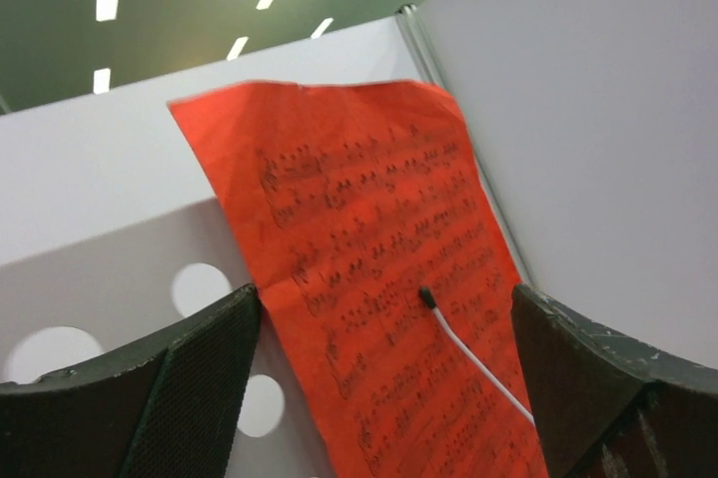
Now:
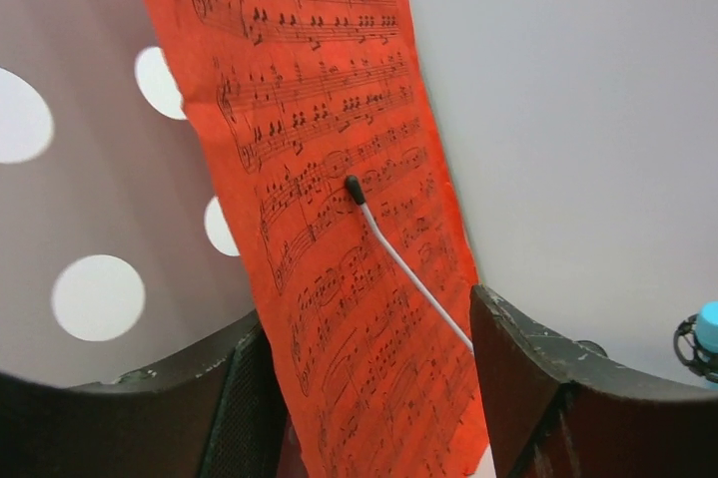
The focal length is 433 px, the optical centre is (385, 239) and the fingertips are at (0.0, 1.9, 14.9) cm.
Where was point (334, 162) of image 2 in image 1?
[408, 276]
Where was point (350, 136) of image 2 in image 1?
[421, 252]
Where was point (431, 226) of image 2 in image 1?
[500, 316]
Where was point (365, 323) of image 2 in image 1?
[442, 411]
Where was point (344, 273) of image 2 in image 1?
[420, 369]
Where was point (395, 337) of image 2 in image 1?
[471, 422]
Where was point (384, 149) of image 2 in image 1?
[451, 256]
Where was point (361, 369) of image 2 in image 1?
[439, 452]
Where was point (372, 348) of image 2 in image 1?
[450, 433]
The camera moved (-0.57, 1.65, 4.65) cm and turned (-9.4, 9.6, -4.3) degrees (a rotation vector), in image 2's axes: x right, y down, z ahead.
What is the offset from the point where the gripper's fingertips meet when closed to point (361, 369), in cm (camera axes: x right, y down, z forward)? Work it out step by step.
Match in image 1: (439, 452)
Lens distortion: small
Without the rotation = (439, 452) rotated by (9.4, -9.6, 4.3) degrees = (352, 370)
Disparity in x = 352 - 361 = -9 px, too small to triangulate
Depth ~ 17.5 cm
Right of the camera = (x - centre x) * depth / focal length = (361 - 385) * 17.5 / 433 = -1.0 cm
Down from the camera = (y - centre y) * depth / focal length = (369 - 239) * 17.5 / 433 = 5.3 cm
Offset = (right, down, depth) - fingertips = (-1.0, 5.3, 17.5) - (0.0, 1.9, 14.9) = (-1.0, 3.4, 2.6) cm
If I closed now, would that point be between the fingertips? no
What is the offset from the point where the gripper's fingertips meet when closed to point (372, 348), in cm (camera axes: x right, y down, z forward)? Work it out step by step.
Match in image 1: (450, 433)
Lens distortion: small
Without the rotation = (450, 433) rotated by (9.4, -9.6, 4.3) degrees = (364, 353)
Disparity in x = 364 - 372 = -8 px, too small to triangulate
Depth ~ 18.4 cm
Right of the camera = (x - centre x) * depth / focal length = (372 - 385) * 18.4 / 433 = -0.6 cm
Down from the camera = (y - centre y) * depth / focal length = (348 - 239) * 18.4 / 433 = 4.6 cm
Offset = (right, down, depth) - fingertips = (-0.6, 4.6, 18.4) - (0.0, 1.9, 14.9) = (-0.6, 2.7, 3.5) cm
If I closed now, would that point be between the fingertips? no
